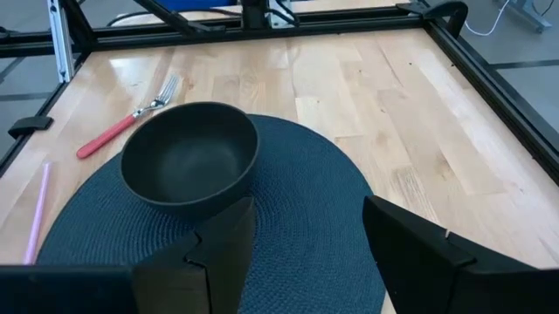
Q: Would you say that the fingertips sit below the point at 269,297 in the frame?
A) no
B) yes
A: A
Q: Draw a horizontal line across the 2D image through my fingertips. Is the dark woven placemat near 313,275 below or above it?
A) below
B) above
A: A
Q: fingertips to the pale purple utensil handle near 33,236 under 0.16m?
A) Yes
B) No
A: B
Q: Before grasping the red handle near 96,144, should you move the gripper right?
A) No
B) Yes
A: A
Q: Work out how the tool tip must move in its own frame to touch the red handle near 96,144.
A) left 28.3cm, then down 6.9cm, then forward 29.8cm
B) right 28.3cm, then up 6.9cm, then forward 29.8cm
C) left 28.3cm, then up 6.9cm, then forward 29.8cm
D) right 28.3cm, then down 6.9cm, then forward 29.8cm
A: A
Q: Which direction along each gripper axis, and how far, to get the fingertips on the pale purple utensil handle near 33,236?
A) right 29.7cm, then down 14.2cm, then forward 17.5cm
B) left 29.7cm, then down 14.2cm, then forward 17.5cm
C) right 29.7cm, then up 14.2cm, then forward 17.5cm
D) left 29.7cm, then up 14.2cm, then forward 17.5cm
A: B
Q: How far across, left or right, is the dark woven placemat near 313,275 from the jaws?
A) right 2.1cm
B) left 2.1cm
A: A
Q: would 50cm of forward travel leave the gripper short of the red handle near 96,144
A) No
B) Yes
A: A
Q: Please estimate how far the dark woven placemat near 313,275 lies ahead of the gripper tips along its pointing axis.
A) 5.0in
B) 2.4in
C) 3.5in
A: A
